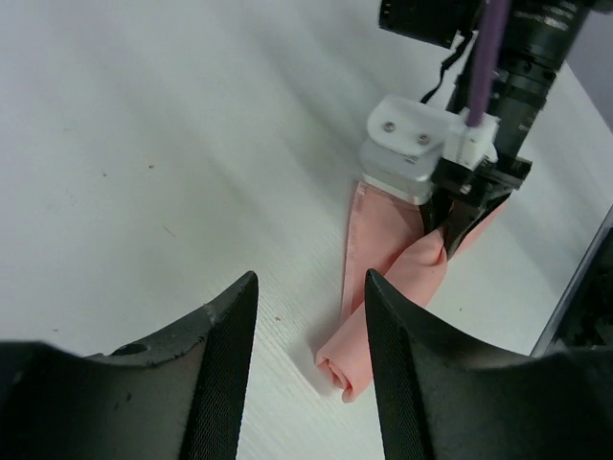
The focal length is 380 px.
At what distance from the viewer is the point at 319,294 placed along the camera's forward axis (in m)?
0.289

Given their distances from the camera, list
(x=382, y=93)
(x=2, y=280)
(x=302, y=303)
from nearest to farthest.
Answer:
(x=2, y=280)
(x=302, y=303)
(x=382, y=93)

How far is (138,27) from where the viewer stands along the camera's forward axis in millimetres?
276

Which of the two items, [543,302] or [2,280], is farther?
[543,302]

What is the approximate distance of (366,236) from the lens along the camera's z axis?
1.046 feet

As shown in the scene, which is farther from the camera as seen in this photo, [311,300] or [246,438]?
[311,300]

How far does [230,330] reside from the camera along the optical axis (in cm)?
10.2

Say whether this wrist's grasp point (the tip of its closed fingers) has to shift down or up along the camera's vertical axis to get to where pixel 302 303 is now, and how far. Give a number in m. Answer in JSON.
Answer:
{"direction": "down", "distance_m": 0.035}

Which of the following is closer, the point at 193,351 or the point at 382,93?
the point at 193,351

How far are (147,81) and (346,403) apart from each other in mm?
278

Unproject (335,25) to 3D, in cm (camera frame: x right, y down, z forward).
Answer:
(2.3, -19.9, 36.0)

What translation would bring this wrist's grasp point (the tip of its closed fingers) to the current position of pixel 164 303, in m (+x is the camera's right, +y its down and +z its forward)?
(-0.094, 0.028, 0.093)

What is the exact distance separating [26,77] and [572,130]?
0.592 m

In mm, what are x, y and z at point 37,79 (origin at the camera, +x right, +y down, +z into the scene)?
(-177, -98, 239)

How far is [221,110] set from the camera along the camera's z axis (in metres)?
0.289

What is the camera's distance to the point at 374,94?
1.183 ft

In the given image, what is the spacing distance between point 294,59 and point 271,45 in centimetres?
2.3

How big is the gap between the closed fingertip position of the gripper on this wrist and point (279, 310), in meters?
0.132

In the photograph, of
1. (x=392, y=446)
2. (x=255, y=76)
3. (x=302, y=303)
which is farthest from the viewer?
(x=255, y=76)

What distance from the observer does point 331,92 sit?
0.339 meters

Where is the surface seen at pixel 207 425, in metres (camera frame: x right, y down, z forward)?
(-0.023, 0.043, 0.082)

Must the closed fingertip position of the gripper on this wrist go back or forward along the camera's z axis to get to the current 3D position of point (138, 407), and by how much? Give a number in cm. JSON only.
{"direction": "back", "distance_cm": 9.6}

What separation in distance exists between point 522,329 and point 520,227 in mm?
109

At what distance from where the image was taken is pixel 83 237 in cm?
23.1

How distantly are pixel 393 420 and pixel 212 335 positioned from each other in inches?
2.02

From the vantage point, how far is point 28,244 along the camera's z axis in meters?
0.218

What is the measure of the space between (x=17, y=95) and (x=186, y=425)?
0.259m
